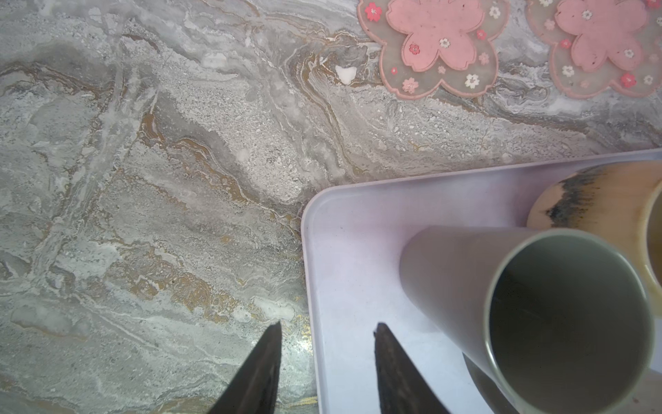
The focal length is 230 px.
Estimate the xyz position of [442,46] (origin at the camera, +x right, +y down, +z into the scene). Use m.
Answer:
(0.115, -0.147, 0.234)

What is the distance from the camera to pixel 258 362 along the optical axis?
0.07 metres

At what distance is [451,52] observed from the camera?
0.768 feet

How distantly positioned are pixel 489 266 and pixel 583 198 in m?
0.12

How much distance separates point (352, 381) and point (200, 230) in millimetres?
188

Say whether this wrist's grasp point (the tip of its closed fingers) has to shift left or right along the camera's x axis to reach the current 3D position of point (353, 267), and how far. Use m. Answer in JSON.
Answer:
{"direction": "right", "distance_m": 0.024}

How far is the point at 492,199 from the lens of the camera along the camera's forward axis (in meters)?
0.22

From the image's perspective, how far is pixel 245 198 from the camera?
0.22 metres

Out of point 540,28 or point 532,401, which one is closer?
point 532,401

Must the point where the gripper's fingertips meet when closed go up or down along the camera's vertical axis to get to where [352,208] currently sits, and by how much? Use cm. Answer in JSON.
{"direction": "up", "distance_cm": 4.6}

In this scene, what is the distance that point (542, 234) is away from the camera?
0.346ft

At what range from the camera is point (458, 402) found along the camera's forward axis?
21.0cm

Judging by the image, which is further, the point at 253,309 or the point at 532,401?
the point at 253,309

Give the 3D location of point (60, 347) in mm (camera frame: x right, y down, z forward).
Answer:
(-238, 120, 205)

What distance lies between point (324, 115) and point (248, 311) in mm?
186

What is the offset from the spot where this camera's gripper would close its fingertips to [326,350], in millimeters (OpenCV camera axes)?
(-1, 73, 115)

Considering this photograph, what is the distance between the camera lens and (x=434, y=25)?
9.27 inches

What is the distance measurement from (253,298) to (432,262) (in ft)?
0.51

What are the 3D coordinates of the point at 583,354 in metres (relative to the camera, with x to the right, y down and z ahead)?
(0.133, 0.074, 0.121)

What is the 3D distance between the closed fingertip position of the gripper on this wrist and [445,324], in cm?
8.4

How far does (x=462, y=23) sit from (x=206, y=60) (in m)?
0.26

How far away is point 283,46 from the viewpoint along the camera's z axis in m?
0.23

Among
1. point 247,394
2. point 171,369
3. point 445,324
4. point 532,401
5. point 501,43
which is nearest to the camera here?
point 247,394

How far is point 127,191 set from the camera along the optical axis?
217mm

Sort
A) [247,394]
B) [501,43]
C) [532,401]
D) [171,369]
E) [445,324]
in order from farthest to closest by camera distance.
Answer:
[501,43]
[171,369]
[445,324]
[532,401]
[247,394]

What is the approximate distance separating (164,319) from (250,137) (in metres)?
0.17
